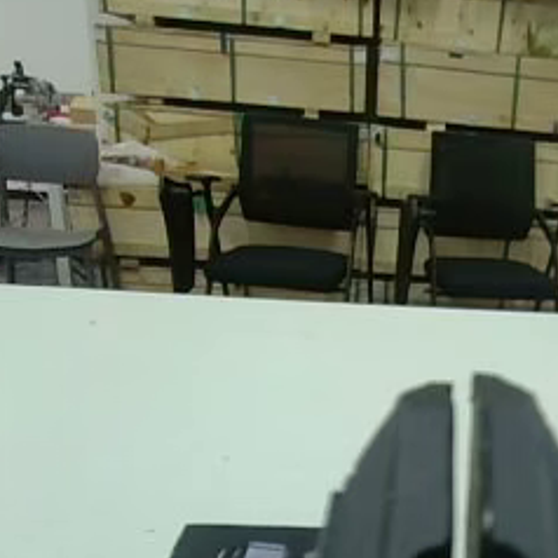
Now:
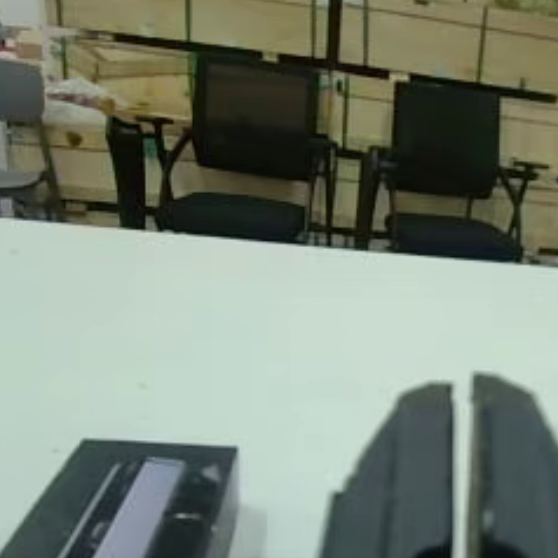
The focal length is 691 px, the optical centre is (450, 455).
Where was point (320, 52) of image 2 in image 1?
[358, 107]
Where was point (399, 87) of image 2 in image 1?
[436, 137]
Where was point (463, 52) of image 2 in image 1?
[497, 100]
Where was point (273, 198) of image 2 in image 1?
[316, 247]
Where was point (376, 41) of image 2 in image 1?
[412, 93]
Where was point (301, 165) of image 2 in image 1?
[343, 215]
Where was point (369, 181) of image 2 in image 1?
[408, 228]
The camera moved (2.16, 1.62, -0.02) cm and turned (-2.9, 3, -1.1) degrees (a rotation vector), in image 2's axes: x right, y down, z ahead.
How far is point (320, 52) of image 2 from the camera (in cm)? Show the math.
Match in image 1: (358, 107)
Lens distortion: small
With the camera's turn undone = (358, 107) rotated by (2.9, -3, 1.1) degrees = (325, 57)
Disparity in x = 325 - 320 = 5 px, too small to triangulate
Depth ~ 266.2 cm
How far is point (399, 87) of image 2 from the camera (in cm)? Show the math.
Match in image 1: (436, 137)
Lens distortion: small
With the camera's turn undone = (436, 137) rotated by (2.9, -3, 1.1) degrees = (406, 92)
Disparity in x = 406 - 399 = 7 px, too small to triangulate
Depth ~ 242.8 cm
